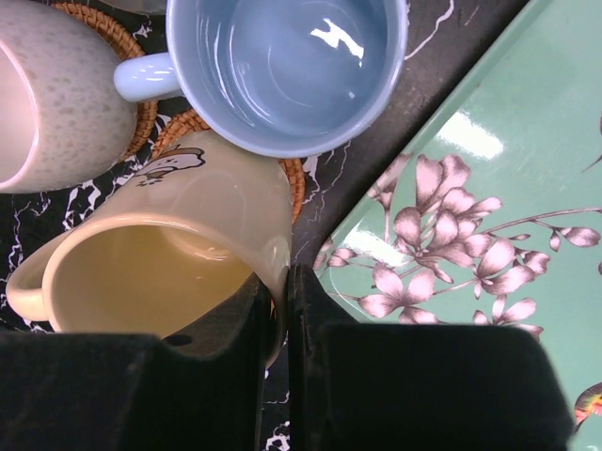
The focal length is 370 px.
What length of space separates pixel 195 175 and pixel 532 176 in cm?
20.5

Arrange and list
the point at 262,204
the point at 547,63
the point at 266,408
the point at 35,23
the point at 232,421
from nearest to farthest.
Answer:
the point at 232,421 < the point at 262,204 < the point at 35,23 < the point at 547,63 < the point at 266,408

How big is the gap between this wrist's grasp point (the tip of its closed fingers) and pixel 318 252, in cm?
12.0

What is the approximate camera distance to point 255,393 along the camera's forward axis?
9.1 cm

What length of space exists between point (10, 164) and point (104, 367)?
0.20 m

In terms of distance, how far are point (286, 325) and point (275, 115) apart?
141 mm

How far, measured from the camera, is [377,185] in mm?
226

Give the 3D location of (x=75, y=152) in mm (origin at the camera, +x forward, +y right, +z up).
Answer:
(180, -111, 37)

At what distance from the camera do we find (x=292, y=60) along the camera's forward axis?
0.719ft

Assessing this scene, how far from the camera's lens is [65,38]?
0.17 metres

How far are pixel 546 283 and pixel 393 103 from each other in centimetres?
16.1

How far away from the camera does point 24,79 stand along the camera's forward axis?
152mm

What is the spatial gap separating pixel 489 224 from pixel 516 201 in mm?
21

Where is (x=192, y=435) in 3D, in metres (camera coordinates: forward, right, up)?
(0.048, -0.014, -0.027)

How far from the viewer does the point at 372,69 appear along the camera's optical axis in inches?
8.19

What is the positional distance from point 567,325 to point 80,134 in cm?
32.7

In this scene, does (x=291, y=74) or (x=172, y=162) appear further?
(x=291, y=74)

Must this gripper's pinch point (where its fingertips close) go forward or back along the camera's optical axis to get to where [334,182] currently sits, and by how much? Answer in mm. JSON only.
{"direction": "forward", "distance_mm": 99}

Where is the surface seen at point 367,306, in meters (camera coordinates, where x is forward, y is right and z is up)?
(0.274, 0.048, -0.058)

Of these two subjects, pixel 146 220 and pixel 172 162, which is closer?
pixel 146 220

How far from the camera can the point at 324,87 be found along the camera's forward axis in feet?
0.73

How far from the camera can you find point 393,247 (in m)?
0.26

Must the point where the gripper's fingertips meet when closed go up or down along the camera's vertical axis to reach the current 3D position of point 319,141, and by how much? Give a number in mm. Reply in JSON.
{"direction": "up", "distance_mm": 52}

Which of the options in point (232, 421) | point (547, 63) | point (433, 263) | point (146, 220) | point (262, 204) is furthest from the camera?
point (433, 263)

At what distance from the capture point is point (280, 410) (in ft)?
1.07

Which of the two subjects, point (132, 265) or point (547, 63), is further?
point (547, 63)

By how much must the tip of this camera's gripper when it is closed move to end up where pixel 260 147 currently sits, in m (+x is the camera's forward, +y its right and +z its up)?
(0.002, -0.009, 0.050)
